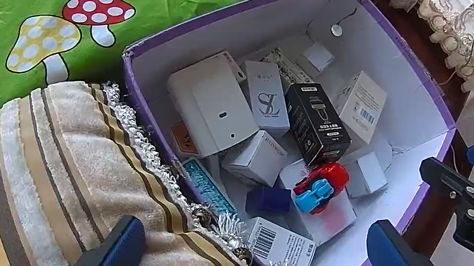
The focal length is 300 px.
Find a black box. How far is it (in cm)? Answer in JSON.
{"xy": [321, 135], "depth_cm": 28.8}
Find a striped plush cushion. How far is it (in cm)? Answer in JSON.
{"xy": [4, 205], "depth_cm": 8.4}
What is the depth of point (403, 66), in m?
0.352
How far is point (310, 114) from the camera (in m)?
0.301
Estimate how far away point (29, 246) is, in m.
0.078
